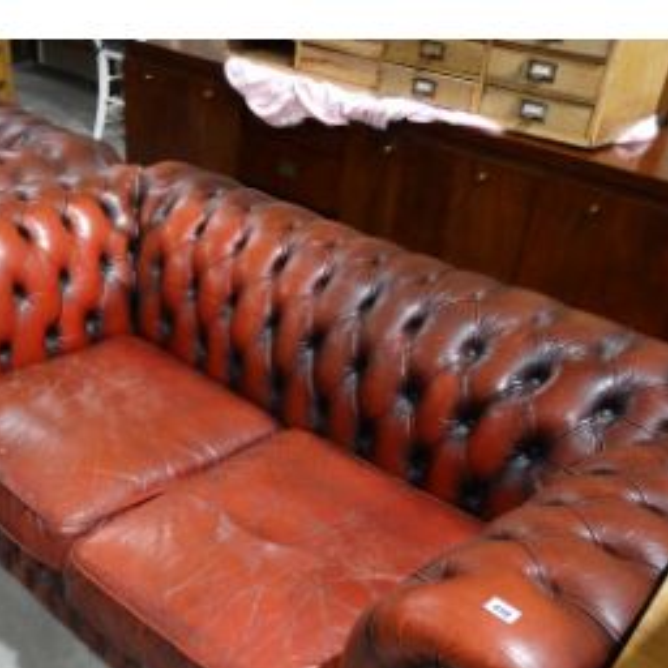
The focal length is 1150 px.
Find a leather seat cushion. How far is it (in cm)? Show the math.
Position in the image: (259, 583)
Opposite edges: (134, 656), (426, 494)
Apparent span = √((426 - 134)² + (656 - 494)²) = 334 px
Actual span ≈ 51.9 cm
Distance from the camera = focal length × actual span / apparent span = 1150 × 51.9 / 334 = 178.7 cm
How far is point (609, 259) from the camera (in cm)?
260.8
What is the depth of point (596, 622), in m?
1.389
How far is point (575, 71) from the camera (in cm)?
250.1
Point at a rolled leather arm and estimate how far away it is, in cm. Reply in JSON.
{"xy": [546, 609], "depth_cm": 137.1}
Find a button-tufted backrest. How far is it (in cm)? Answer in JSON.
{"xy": [408, 348], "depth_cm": 194.7}
